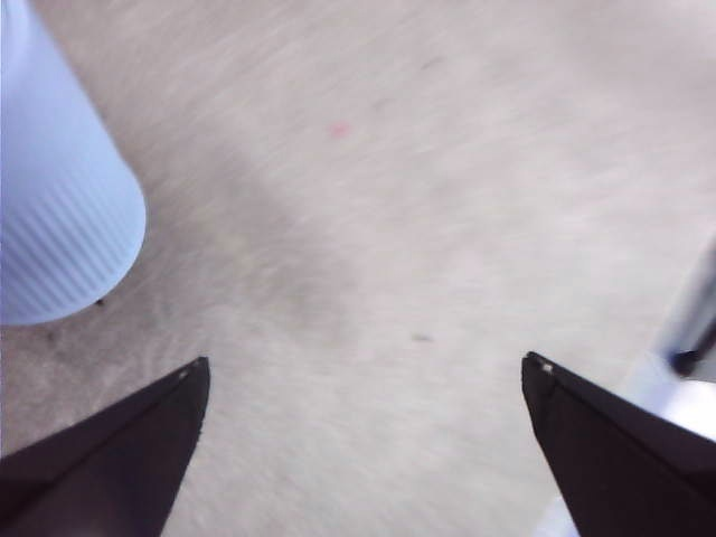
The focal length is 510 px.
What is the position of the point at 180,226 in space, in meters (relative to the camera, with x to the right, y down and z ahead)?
(-0.093, -0.022, 0.256)

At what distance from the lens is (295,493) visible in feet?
0.803

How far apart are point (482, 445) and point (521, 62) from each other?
10.53 inches

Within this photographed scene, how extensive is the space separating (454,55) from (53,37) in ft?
0.784

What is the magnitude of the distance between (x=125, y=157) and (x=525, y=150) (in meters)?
0.250

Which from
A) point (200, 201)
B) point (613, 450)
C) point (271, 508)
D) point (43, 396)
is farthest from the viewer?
point (200, 201)

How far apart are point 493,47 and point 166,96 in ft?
0.747

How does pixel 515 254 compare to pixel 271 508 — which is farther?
pixel 515 254

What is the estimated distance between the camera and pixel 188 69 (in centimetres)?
27.9

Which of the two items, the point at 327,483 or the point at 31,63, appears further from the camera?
the point at 327,483

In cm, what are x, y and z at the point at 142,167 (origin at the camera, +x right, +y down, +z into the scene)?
(-11.3, -5.1, 25.7)

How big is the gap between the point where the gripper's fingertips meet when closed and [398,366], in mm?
150

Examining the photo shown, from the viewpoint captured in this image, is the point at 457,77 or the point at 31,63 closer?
the point at 31,63

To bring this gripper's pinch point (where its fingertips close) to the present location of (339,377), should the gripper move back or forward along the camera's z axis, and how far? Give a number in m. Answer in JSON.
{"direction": "forward", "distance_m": 0.133}

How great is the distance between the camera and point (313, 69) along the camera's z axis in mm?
306

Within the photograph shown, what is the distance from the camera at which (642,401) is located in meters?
0.333

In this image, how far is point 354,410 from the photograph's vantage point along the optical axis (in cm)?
26.4

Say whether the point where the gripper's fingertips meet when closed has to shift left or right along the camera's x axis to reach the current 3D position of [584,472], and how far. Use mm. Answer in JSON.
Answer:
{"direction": "right", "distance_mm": 44}

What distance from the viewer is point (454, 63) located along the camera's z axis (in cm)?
34.7

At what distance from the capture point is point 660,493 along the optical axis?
0.082 meters

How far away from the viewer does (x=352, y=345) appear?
0.895 feet

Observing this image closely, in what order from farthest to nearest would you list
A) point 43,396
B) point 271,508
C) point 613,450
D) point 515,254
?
point 515,254, point 271,508, point 43,396, point 613,450

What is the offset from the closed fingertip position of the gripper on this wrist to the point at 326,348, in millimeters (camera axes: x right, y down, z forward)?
(-21, 15, 135)

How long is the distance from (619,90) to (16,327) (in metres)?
0.427

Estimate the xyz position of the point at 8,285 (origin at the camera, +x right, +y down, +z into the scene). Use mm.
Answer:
(-110, 5, 156)

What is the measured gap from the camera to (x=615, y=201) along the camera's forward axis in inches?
14.54

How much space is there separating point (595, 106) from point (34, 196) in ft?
1.242
